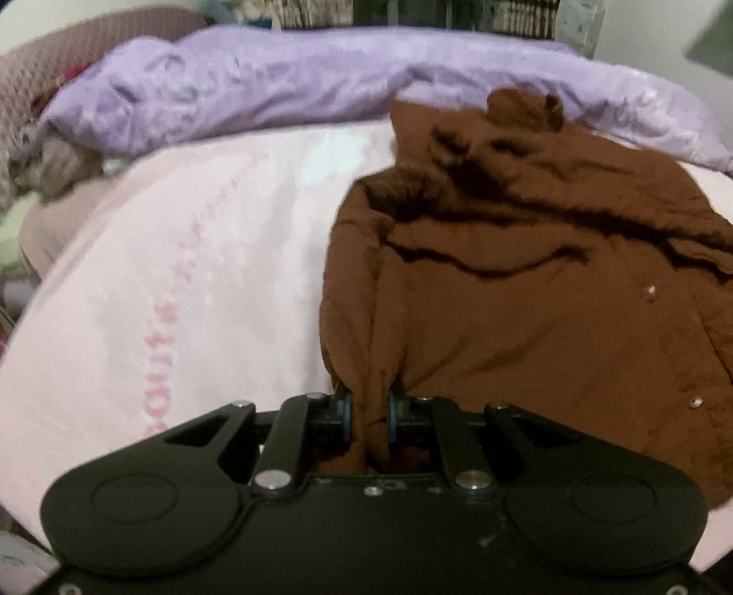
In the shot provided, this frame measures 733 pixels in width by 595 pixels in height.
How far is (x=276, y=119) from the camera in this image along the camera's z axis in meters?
0.481

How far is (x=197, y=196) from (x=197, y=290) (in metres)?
0.175

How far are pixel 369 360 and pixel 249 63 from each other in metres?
0.756

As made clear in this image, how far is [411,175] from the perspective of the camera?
278 mm

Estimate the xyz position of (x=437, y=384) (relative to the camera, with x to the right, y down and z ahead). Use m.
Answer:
(0.033, 0.047, 0.187)

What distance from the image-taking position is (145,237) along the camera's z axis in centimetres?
32.3

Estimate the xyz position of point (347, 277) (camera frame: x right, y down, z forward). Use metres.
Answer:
(-0.019, -0.014, 0.214)

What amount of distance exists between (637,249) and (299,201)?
0.347 m

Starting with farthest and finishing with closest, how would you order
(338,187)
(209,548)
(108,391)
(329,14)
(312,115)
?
(329,14) > (312,115) > (338,187) > (108,391) > (209,548)

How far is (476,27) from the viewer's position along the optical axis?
6.925ft

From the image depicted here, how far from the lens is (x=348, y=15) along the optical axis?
1709 millimetres

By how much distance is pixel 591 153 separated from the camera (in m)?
0.322

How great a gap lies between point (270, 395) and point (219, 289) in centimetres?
11.2

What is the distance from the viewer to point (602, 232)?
0.900ft

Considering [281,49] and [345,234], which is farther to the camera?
[281,49]

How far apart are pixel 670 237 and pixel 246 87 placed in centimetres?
66.2

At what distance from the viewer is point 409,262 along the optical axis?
25.7 cm

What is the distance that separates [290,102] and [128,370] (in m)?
0.462

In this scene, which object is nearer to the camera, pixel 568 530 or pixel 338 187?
pixel 568 530

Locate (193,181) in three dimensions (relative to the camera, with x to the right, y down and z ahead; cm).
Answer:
(-25.0, -16.1, 39.9)

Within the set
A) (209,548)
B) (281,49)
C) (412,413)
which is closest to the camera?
(209,548)

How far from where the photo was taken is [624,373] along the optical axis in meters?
0.176
